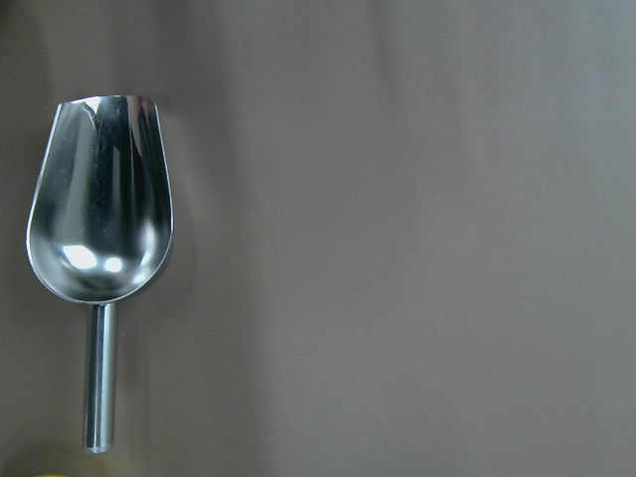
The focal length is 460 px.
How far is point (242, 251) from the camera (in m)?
0.343
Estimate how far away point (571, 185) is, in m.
0.333
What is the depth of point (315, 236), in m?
0.340
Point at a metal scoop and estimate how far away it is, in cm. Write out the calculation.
Position in the image: (99, 209)
Edge pixels: (28, 254), (149, 282)
Apparent size = sqrt((149 - 28)^2 + (282 - 254)^2) = 124 px
True size: about 8.2 cm
Depth = focal length * true size / apparent size = 460 * 8.2 / 124 = 30.4 cm
